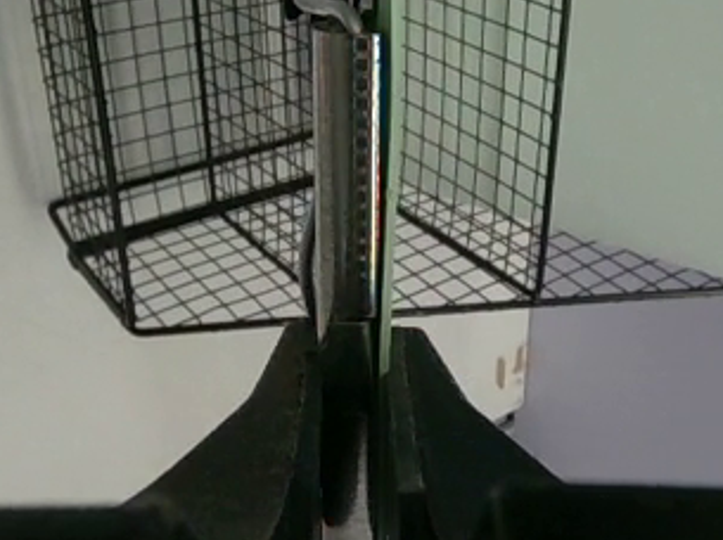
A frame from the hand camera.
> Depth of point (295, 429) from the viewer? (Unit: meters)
0.100 meters
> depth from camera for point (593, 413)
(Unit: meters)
0.691 meters
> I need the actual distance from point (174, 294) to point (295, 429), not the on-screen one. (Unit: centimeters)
37.9 centimeters
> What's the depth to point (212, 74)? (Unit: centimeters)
46.3 centimeters
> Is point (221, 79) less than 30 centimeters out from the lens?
no
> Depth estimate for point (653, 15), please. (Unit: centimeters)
36.0 centimeters
